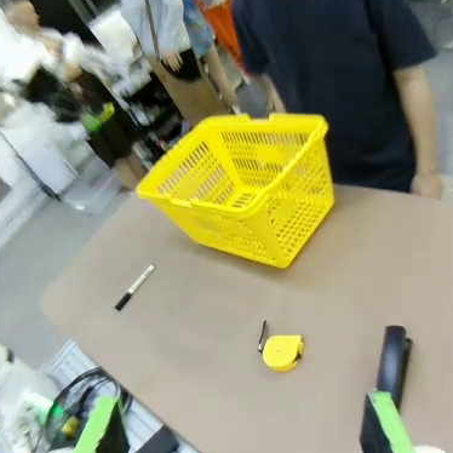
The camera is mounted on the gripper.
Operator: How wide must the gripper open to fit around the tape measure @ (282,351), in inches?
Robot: 2.5 in
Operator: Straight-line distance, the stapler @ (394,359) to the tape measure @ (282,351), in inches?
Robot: 7.3 in
